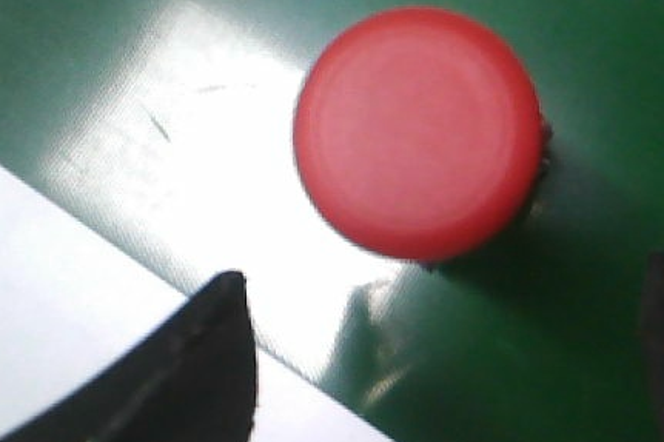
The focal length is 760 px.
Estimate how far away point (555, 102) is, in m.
0.188
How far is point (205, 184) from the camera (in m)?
0.191
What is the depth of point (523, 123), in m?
0.102
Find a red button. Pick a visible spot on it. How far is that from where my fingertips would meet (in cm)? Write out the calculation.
Where the fingertips would meet: pixel (458, 323), depth: about 11.7 cm
Red button: pixel (418, 125), depth: about 10.2 cm
Forward = object depth - fingertip depth = 10.2 - 11.7 = -1.5 cm
Right of the fingertips: about -0.6 cm
Down from the fingertips: about -3.0 cm
Total distance = sqrt(forward^2 + right^2 + down^2) = sqrt((-1.5)^2 + (-0.6)^2 + (-3.0)^2) = 3.4 cm
